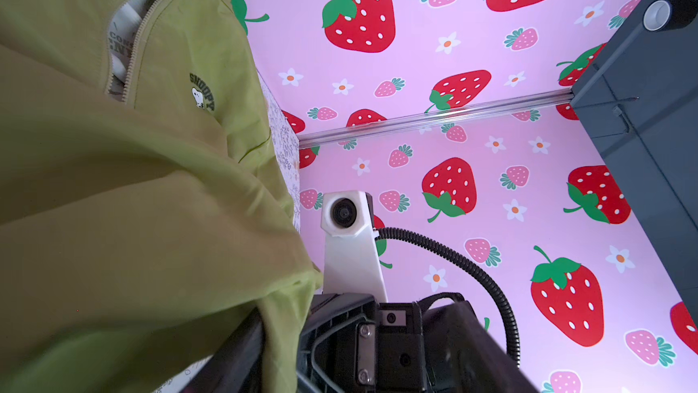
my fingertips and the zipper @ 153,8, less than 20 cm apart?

No

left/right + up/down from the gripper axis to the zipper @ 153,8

22.1 cm to the left and 9.6 cm up

